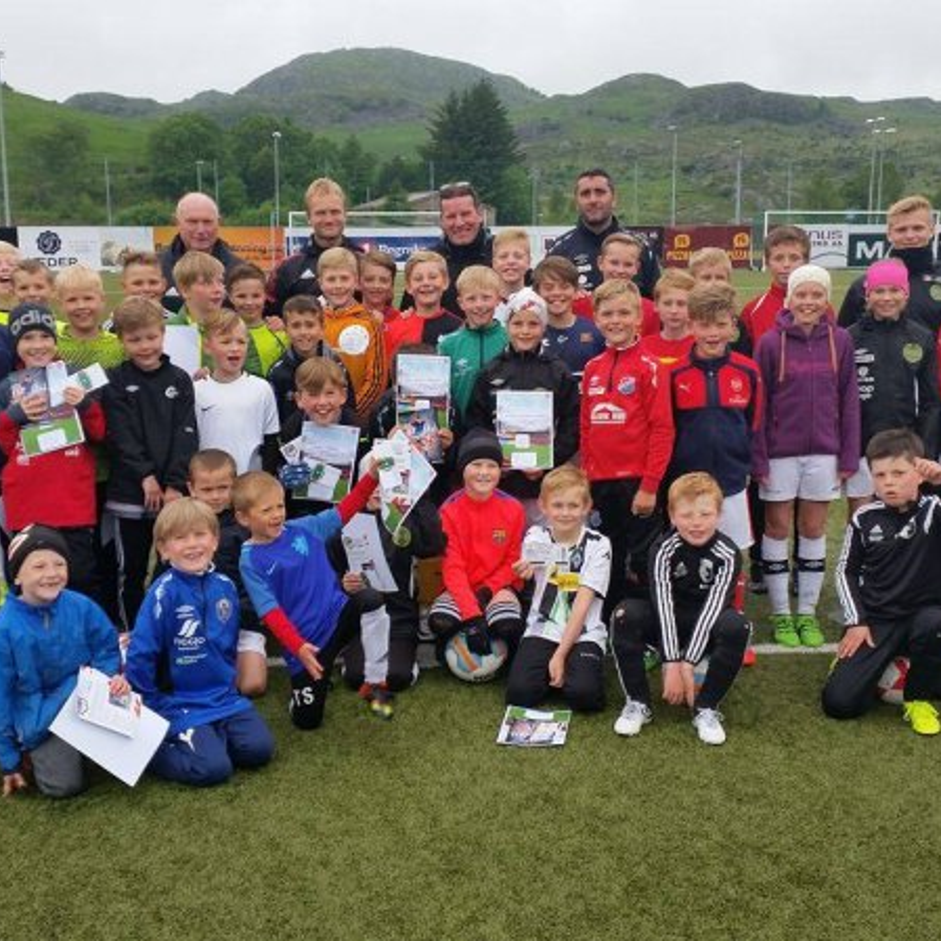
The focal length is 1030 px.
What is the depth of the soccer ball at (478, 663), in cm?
505.1
